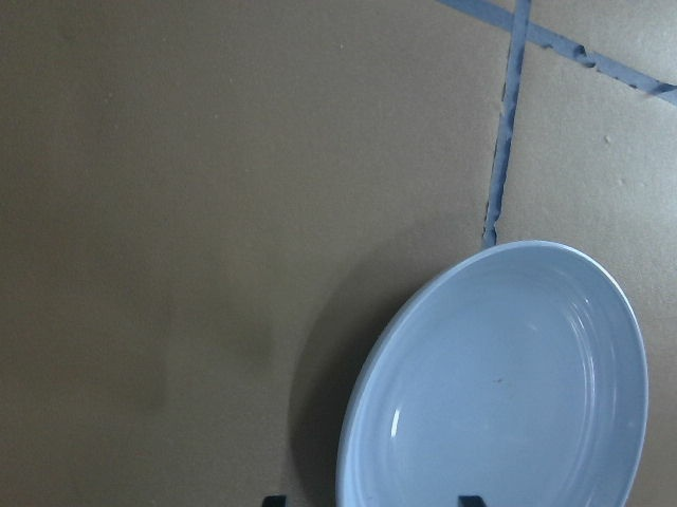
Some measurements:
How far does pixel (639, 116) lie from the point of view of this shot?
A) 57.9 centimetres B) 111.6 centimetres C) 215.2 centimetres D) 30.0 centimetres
D
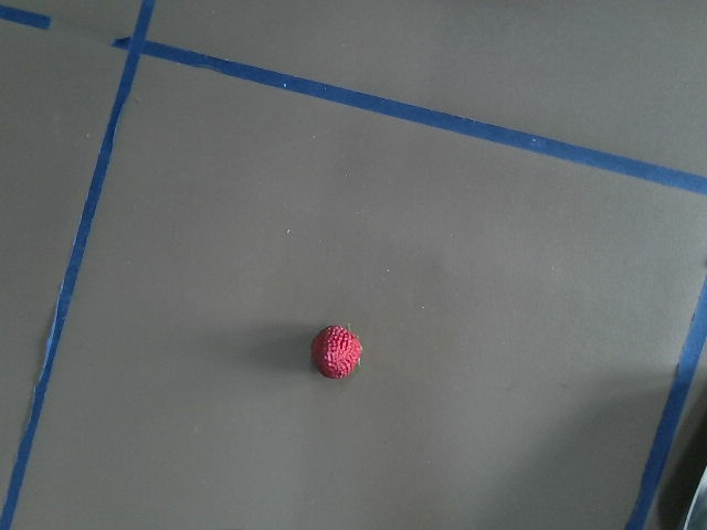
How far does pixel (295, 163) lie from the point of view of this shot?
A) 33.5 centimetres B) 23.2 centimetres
A
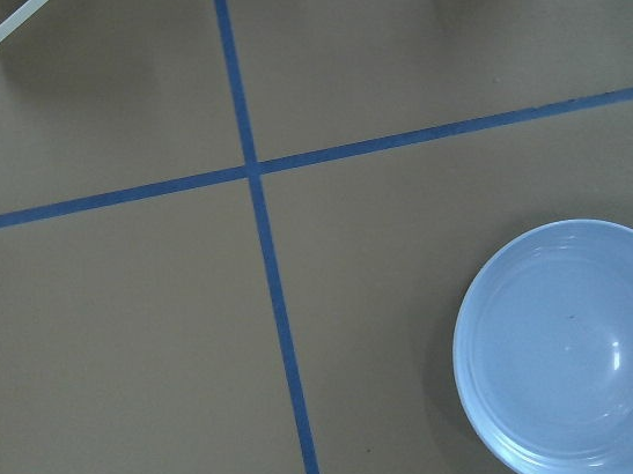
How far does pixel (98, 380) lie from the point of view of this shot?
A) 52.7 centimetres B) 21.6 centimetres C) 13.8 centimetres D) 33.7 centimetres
D
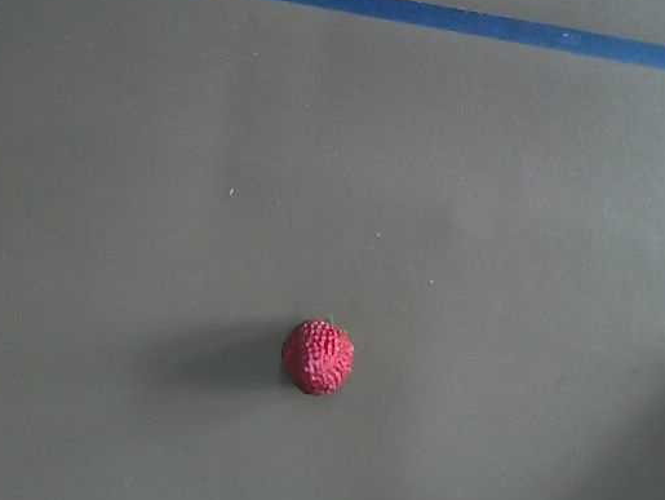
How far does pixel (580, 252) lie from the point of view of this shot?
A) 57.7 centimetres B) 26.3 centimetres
B
